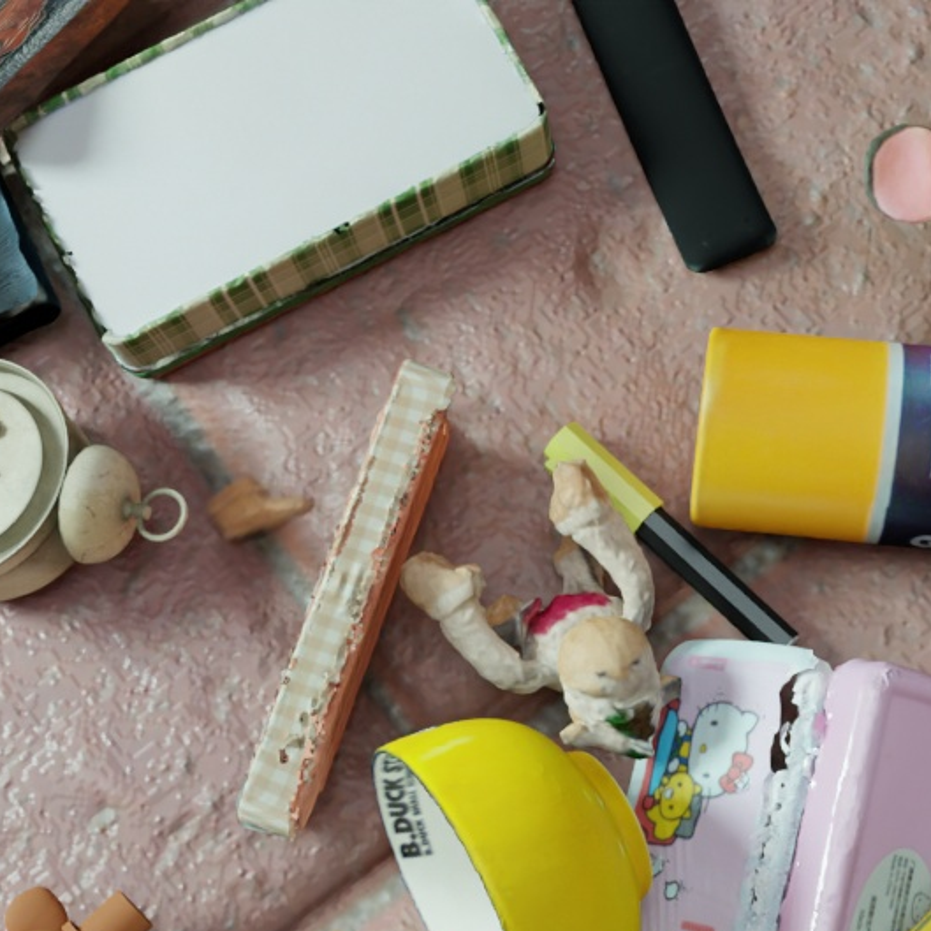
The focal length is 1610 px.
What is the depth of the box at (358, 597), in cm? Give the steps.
Opposite edges: (433, 367), (267, 832)
True size ≈ 18.7 cm
Size in pixels = √((433 - 267)² + (832 - 367)²) = 494 px
Depth = focal length · true size / size in pixels = 1610 · 18.7 / 494 = 60.9 cm
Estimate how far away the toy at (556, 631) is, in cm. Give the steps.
Opposite edges: (407, 559), (650, 753)
True size ≈ 11.5 cm
Size in pixels = √((650 - 407)² + (753 - 559)²) = 311 px
Depth = focal length · true size / size in pixels = 1610 · 11.5 / 311 = 59.5 cm
